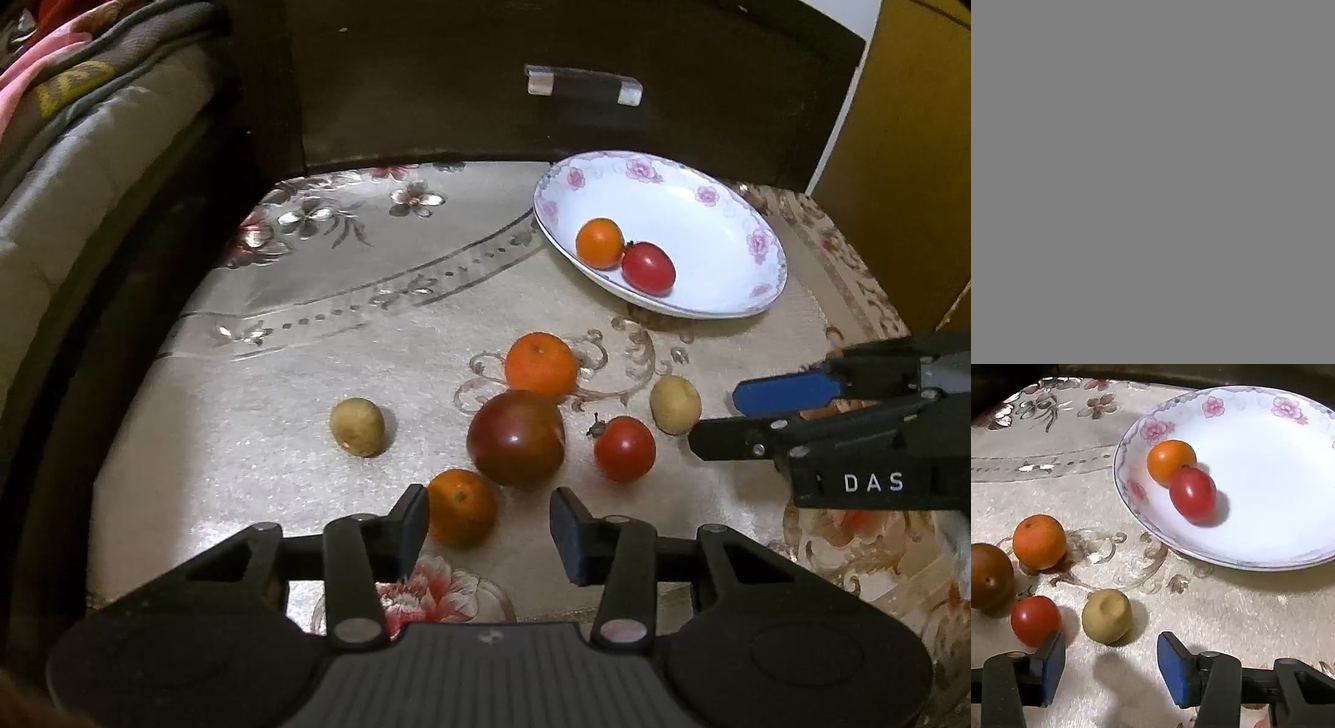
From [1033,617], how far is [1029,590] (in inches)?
1.62

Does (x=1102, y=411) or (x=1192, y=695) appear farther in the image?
(x=1102, y=411)

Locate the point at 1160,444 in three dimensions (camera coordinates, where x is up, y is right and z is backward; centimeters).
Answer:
(6.8, 0.6, -23.2)

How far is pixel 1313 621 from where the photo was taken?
17.8 cm

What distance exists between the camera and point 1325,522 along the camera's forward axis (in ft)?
0.670

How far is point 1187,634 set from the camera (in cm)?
18.6

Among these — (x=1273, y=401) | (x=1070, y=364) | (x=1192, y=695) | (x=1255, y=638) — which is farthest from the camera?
(x=1070, y=364)

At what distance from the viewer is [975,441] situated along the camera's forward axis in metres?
0.328

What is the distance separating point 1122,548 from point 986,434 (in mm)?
225

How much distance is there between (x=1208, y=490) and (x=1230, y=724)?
162mm

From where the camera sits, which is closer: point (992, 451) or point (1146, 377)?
point (992, 451)

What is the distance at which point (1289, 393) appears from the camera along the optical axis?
256 mm

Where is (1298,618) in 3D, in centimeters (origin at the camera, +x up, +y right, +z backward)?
(-3.9, 8.1, -18.1)

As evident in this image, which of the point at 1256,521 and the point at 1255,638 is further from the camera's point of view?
the point at 1256,521

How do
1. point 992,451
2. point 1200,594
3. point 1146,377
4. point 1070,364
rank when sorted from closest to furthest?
1. point 1200,594
2. point 992,451
3. point 1146,377
4. point 1070,364

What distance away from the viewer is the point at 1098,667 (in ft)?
0.592

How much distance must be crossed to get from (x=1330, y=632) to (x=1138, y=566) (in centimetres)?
12.1

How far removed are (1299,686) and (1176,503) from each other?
0.155 metres

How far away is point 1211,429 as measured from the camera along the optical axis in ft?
0.900

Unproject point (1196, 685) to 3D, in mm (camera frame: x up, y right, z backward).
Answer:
(-39, 13, -94)

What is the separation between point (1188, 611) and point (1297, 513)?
0.096 metres

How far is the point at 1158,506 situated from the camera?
0.227 metres

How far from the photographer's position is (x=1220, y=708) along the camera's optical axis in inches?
2.71
